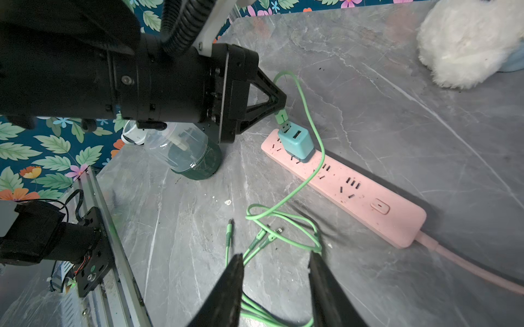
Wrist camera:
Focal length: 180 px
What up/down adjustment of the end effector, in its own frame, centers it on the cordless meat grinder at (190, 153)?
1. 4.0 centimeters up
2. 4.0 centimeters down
2. 4.0 centimeters down
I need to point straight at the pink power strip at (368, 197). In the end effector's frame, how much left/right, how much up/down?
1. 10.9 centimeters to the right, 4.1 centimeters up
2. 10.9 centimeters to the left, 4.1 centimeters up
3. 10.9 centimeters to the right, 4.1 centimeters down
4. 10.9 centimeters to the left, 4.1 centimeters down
3. 10.9 centimeters to the right, 4.1 centimeters down
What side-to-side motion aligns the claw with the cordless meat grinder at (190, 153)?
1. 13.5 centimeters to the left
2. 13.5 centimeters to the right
1. 13.5 centimeters to the left
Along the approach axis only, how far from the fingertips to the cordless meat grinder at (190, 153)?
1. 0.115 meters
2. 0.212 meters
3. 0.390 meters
2. 0.212 meters
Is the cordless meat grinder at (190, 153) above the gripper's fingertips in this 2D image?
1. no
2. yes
2. yes
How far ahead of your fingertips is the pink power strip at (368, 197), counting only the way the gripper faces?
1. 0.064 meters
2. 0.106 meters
2. 0.106 meters
